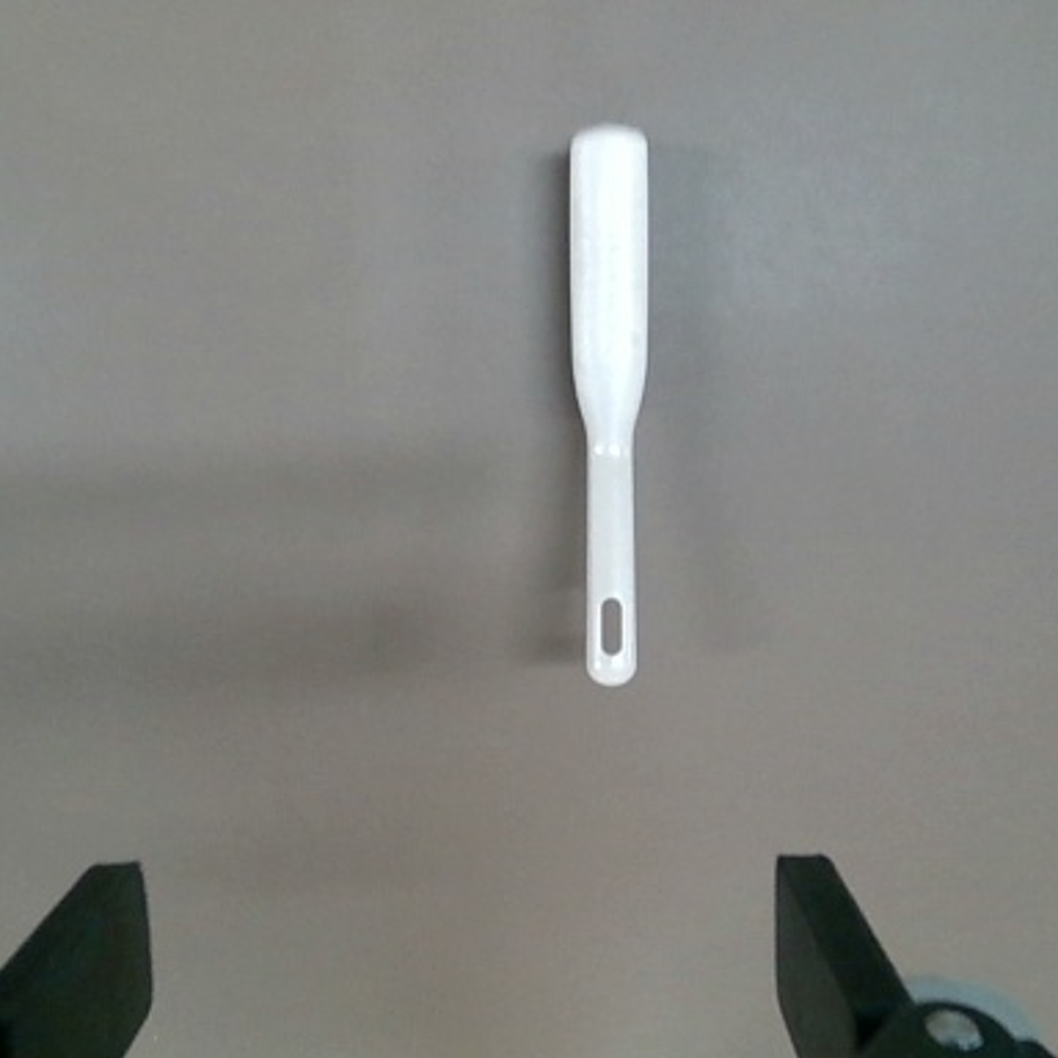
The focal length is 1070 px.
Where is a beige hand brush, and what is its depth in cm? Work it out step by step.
Pixel: (604, 376)
Edges: (608, 128), (608, 687)
Size in pixels = 687 − 128 = 559 px
Actual size ≈ 28.0 cm
Distance from the camera = focal length × actual size / size in pixels = 1070 × 28.0 / 559 = 53.6 cm
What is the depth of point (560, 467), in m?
0.596
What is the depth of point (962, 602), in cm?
60.8
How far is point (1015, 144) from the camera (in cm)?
56.8
